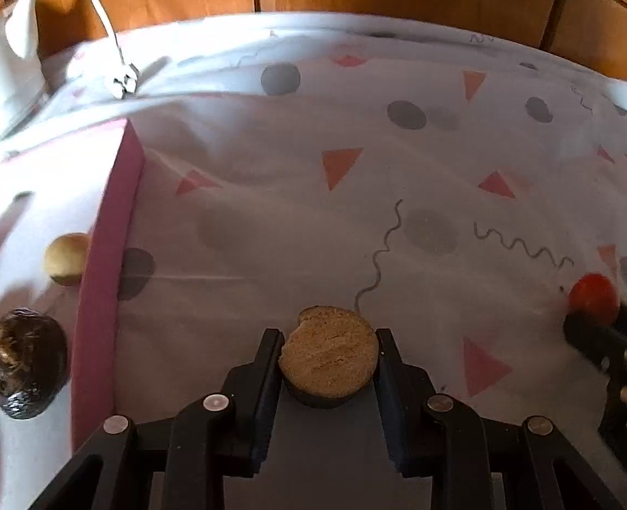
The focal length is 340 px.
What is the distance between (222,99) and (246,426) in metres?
0.227

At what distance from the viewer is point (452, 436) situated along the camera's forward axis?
64 millimetres

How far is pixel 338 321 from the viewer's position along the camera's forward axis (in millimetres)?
110

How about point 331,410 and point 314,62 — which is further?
point 314,62

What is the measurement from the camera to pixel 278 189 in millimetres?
182

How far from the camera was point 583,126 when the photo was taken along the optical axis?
0.233 meters

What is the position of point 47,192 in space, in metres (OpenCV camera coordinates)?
(-0.185, -0.042, 0.177)

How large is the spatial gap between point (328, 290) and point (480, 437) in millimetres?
92

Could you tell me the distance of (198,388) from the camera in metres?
0.116

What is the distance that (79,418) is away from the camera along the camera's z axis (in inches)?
3.08

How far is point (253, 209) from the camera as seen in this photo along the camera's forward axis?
0.171 metres

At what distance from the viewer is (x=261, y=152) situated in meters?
0.199

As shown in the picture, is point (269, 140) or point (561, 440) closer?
point (561, 440)

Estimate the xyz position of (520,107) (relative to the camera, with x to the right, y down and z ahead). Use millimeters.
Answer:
(185, -132, 240)

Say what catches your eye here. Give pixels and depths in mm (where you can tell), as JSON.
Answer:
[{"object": "dark wrinkled fruit", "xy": [27, 364]}, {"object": "round tan slice", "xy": [330, 356], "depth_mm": 102}, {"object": "pale round fruit", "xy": [66, 256], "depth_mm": 124}, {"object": "pink-rimmed tray", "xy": [109, 262], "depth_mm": 129}, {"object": "white tablecloth", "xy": [384, 195], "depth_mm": 182}]

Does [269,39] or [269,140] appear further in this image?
[269,39]

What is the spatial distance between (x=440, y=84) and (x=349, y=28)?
0.161m

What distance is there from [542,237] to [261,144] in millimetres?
183
